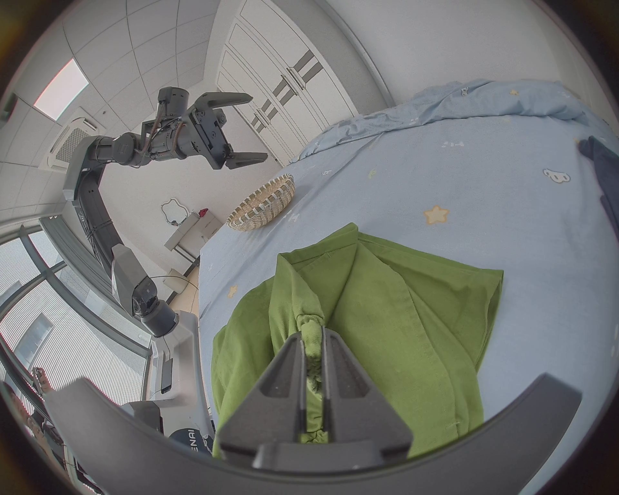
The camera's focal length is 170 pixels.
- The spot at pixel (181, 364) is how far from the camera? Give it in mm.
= 251
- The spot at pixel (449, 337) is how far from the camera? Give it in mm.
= 93
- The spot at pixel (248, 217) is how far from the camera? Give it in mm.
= 451
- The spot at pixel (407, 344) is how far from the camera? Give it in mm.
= 108
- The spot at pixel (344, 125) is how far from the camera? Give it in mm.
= 758
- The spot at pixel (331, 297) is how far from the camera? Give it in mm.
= 158
